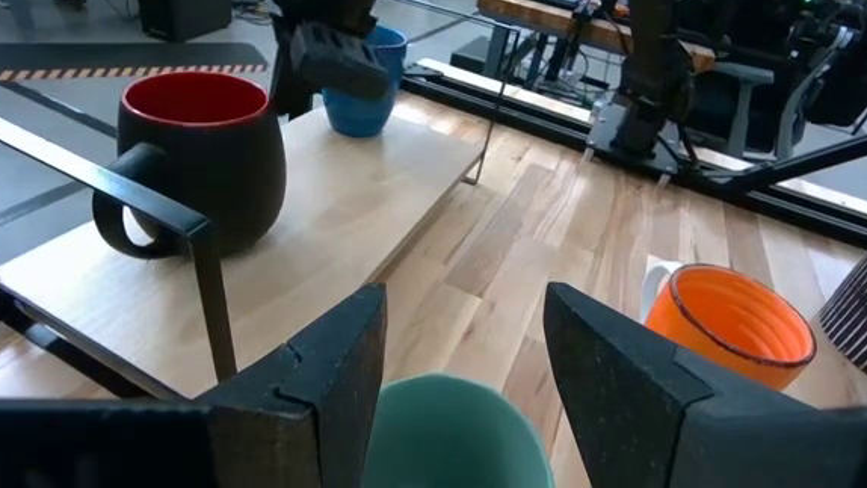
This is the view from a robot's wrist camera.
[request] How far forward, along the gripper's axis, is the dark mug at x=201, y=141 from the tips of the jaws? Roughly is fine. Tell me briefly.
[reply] Approximately 17 cm.
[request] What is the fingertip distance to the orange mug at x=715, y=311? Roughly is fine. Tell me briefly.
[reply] My estimate: 30 cm.
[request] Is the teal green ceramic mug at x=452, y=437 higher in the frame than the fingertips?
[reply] No.
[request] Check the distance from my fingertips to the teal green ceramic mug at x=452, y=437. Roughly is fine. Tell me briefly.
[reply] I estimate 16 cm.
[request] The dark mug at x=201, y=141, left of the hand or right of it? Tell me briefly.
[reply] I'd say left.
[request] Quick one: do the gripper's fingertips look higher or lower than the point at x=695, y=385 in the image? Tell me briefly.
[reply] The gripper's fingertips are higher in the image.
